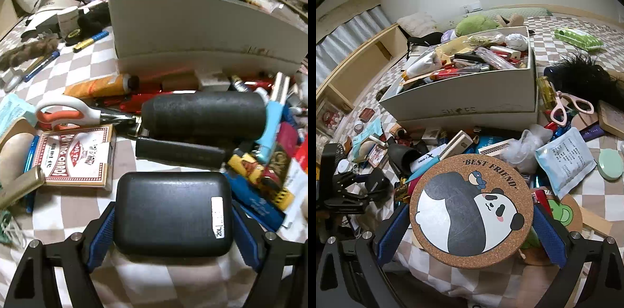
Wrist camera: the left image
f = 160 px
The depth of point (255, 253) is fifty-four millimetres.
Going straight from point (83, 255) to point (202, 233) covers sixty-six millimetres.
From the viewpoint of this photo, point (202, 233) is eighty-one millimetres away.
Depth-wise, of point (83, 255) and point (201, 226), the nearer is point (83, 255).
